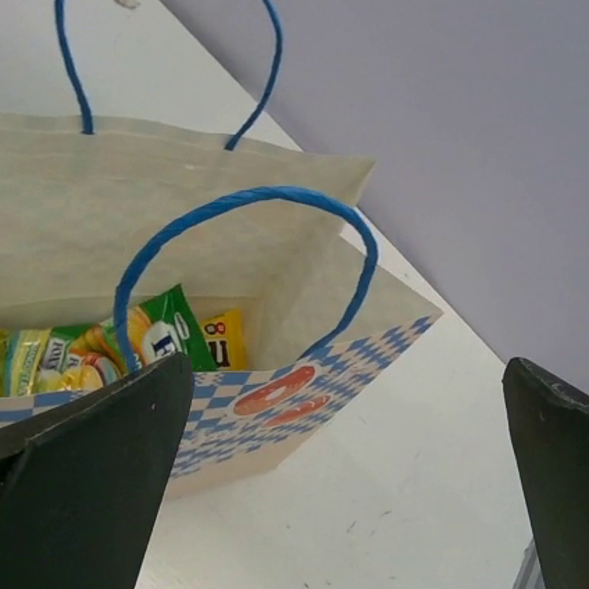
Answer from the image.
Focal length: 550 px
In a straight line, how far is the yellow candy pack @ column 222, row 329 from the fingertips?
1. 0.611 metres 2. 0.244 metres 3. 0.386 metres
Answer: 3.
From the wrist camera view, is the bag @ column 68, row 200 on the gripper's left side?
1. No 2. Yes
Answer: 2.
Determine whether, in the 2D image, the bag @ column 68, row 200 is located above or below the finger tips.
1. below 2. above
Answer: 2.
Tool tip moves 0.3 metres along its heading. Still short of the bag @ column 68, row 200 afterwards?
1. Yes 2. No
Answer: 2.
